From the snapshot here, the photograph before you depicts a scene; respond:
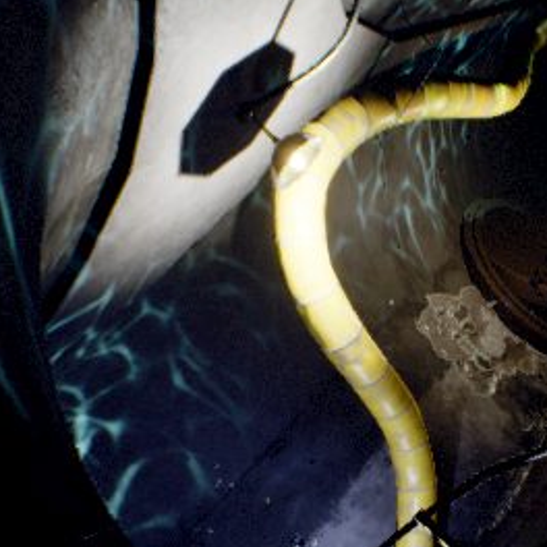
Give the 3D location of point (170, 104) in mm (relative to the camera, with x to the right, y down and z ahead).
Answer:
(-496, -858, 4113)

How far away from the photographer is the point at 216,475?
7.07m

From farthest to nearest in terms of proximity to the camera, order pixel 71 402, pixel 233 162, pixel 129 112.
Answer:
1. pixel 71 402
2. pixel 233 162
3. pixel 129 112

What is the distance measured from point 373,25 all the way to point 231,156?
1790mm

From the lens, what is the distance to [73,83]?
10.6 ft

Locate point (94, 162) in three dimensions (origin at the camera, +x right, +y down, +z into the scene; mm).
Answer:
(-894, -529, 4071)

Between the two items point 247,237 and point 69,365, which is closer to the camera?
point 69,365

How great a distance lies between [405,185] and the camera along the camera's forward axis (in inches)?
349

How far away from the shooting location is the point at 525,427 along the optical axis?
7872 millimetres

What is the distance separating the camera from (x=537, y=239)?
1041 cm

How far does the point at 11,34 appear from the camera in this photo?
2604 millimetres

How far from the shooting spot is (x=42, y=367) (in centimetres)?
250

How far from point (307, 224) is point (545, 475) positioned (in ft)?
14.3

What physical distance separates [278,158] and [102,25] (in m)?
1.49

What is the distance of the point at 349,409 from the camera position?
7.24 metres

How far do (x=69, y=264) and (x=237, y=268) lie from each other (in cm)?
216

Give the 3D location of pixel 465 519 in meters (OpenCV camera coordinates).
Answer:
(2.13, 2.77, 6.91)

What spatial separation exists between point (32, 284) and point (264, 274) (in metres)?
4.23

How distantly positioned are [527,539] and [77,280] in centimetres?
519

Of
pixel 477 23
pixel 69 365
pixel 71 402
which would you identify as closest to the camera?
pixel 69 365

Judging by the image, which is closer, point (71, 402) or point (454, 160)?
point (71, 402)

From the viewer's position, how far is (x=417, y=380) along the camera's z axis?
25.0 feet

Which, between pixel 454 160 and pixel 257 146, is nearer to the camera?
pixel 257 146
